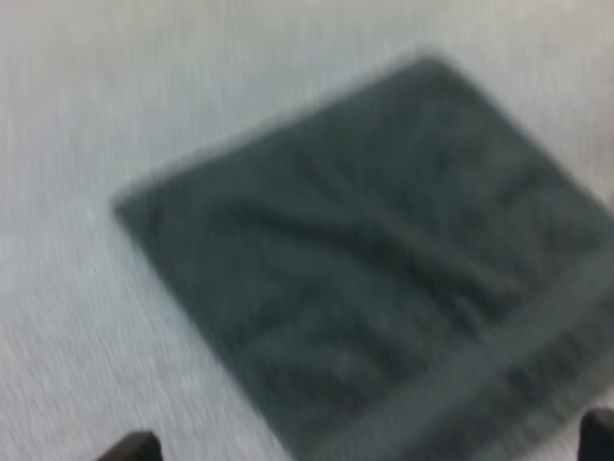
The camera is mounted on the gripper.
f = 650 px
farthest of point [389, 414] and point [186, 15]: Point [186, 15].
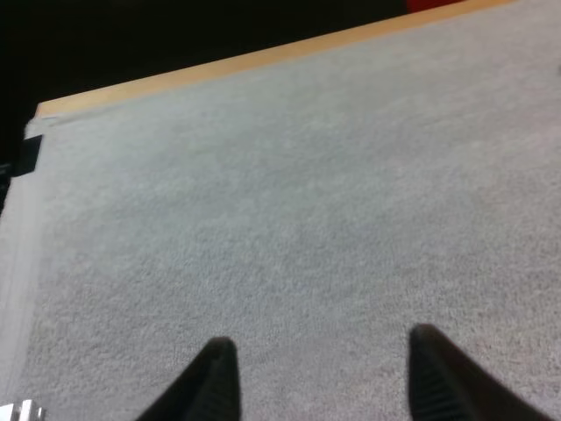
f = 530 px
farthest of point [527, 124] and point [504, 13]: Point [504, 13].
